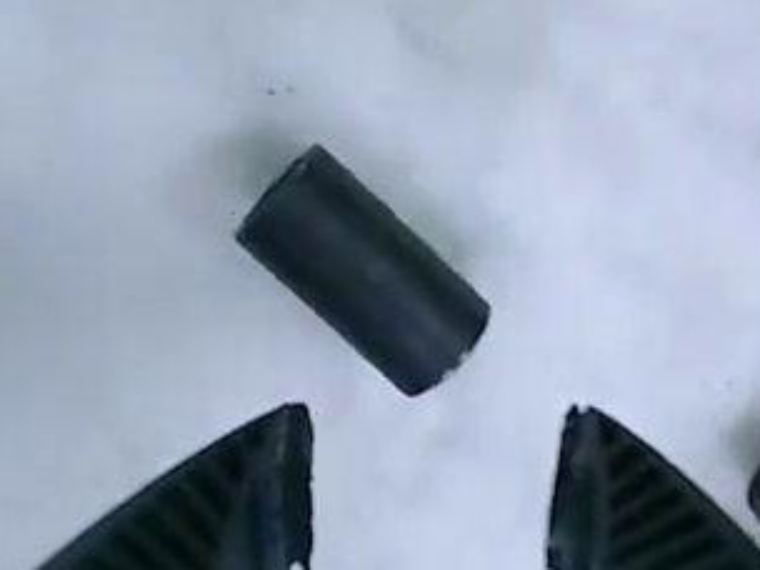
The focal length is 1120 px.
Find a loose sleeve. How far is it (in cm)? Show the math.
Pixel: (366, 306)
Endpoints: (270, 184), (462, 363)
Apparent size = sqrt((462 - 270)**2 + (363 - 184)**2) = 262 px
Real size ~ 3.7 cm
Depth = focal length * real size / apparent size = 1120 * 3.7 / 262 = 15.8 cm
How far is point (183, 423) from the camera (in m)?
0.172
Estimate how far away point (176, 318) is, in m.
0.167
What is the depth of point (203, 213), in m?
0.162
